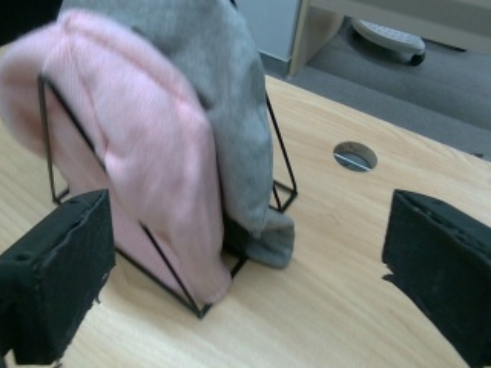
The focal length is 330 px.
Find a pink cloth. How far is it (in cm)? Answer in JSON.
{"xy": [129, 95], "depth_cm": 16.9}
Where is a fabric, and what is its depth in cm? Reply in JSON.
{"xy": [197, 29], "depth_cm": 20.1}
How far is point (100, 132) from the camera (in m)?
0.173
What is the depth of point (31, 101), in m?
0.185
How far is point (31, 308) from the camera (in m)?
0.060
